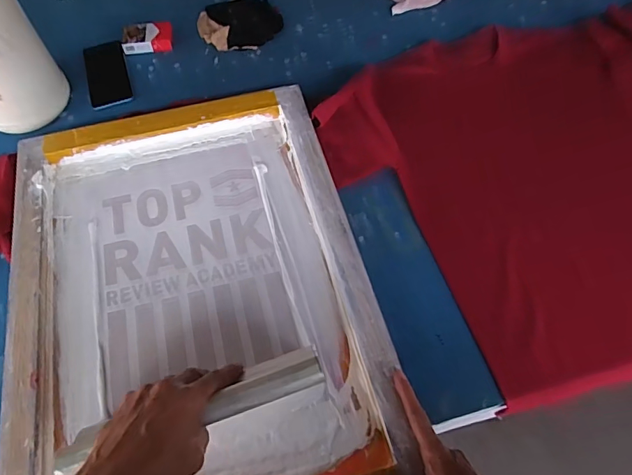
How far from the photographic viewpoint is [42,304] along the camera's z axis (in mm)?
561

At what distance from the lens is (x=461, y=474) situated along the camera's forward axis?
1.488 feet

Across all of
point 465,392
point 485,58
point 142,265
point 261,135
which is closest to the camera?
point 465,392

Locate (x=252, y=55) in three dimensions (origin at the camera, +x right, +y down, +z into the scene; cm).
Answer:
(-12.2, -34.3, 82.3)

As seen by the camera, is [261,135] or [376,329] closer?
[376,329]

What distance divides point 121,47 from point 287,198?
0.46 meters

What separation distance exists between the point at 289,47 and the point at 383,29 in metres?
0.18

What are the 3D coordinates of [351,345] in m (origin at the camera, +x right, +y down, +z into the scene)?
(0.043, 0.136, 0.572)

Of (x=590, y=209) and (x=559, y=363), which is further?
(x=590, y=209)

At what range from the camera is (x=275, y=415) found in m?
0.53

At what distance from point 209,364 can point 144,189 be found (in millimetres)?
293

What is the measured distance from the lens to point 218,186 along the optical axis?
0.68 m

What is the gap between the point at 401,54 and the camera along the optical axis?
2.661 ft

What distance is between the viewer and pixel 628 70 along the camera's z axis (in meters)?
0.74

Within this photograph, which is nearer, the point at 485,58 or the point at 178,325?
the point at 178,325

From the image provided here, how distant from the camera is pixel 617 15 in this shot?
0.81m

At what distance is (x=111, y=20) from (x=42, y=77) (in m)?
0.26

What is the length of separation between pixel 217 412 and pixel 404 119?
0.54 m

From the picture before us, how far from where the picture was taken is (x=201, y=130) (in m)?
0.71

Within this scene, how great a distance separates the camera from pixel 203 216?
652mm

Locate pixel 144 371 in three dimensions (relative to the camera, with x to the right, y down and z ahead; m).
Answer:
(-0.215, 0.168, 0.545)

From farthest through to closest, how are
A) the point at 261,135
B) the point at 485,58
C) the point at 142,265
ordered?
the point at 485,58 > the point at 261,135 > the point at 142,265

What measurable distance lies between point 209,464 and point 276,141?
1.548ft
